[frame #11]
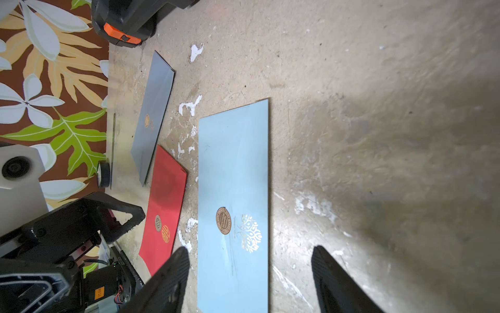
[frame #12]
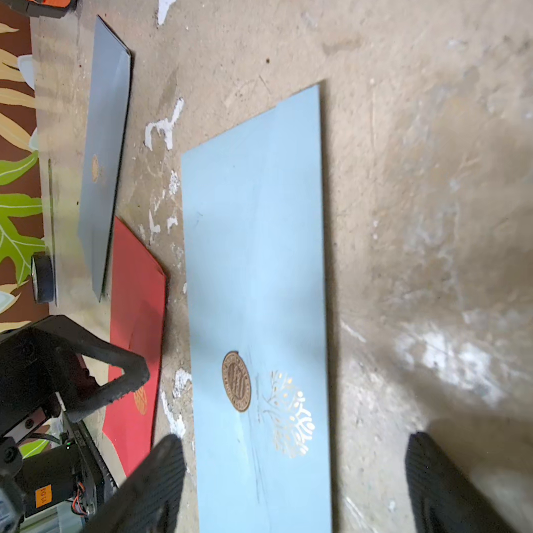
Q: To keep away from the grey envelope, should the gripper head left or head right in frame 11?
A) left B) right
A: B
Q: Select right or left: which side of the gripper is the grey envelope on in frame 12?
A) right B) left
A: B
